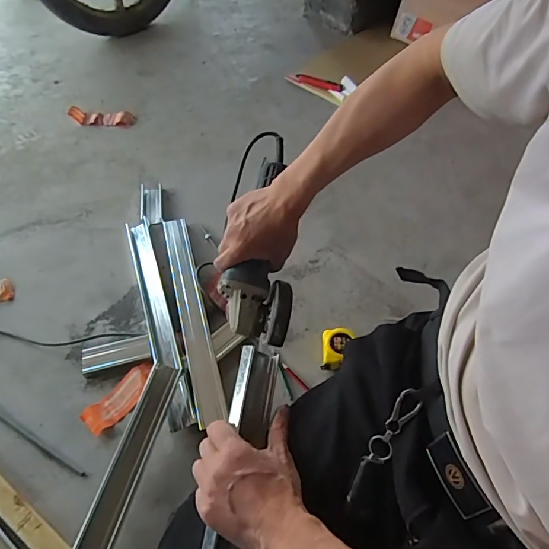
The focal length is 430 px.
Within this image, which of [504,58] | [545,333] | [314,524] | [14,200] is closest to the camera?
[545,333]

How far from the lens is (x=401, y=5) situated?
1.410 meters

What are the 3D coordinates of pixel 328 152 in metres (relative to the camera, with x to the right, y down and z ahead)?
(0.065, -0.147, 0.515)

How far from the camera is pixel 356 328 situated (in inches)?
32.60

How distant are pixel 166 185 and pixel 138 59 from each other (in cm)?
60.4

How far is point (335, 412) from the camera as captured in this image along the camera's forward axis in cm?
49.7

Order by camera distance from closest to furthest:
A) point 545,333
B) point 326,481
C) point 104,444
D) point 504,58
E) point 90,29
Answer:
point 545,333
point 504,58
point 326,481
point 104,444
point 90,29

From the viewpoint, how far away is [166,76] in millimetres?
1326

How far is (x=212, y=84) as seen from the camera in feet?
4.275

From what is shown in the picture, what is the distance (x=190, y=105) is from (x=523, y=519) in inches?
47.95

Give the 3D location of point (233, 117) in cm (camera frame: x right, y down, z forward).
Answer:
(-11.5, -43.9, 119.3)

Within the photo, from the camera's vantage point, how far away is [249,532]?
411 mm

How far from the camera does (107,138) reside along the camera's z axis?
1.135m

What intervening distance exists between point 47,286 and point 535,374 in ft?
2.821

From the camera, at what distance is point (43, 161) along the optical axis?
1.093m

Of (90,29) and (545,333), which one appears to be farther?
(90,29)

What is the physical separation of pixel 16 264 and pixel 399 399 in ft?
2.741

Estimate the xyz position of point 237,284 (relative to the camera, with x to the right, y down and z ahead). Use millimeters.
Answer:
(-49, 14, 570)

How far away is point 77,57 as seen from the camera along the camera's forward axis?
138.5 centimetres

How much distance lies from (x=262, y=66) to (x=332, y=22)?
356mm

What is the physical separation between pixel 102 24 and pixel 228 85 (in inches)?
19.39

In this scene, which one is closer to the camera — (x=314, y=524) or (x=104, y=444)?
(x=314, y=524)

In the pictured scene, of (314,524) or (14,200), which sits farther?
(14,200)
